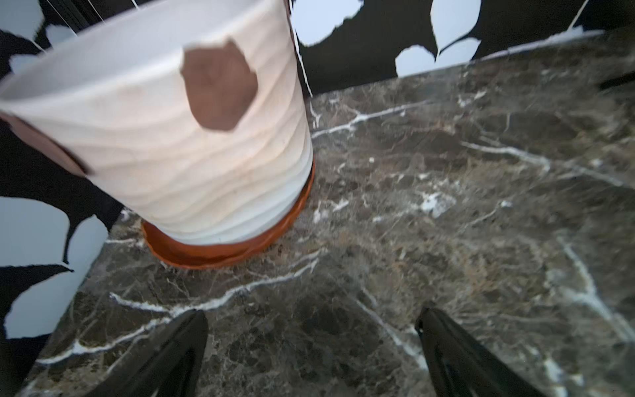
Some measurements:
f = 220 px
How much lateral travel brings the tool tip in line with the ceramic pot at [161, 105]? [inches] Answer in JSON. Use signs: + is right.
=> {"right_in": -3}
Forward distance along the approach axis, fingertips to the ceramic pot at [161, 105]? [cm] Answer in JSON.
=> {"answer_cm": 6}
